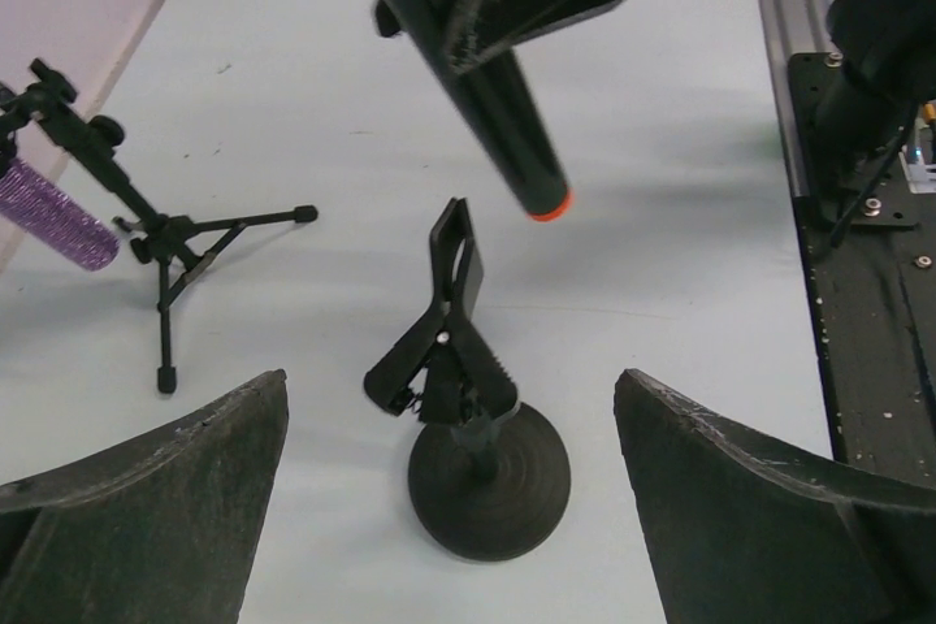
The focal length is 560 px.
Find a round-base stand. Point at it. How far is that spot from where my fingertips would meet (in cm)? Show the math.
Where the fingertips would meet: at (450, 384), depth ~ 14.9 cm
Round-base stand: at (488, 519), depth ~ 36.0 cm
Forward = object depth - fingertip depth = 36.0 - 14.9 = 21.1 cm
Right of the fingertips ~ 2.2 cm
Down from the fingertips ~ 11.4 cm
Distance = sqrt(forward**2 + right**2 + down**2) = sqrt(21.1**2 + 2.2**2 + 11.4**2) = 24.1 cm
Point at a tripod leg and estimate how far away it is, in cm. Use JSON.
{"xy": [167, 373], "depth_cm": 43.8}
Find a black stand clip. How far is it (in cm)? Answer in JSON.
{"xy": [488, 480], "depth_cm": 36.8}
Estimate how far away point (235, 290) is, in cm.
48.3
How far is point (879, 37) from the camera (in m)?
0.372
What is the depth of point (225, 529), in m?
0.108
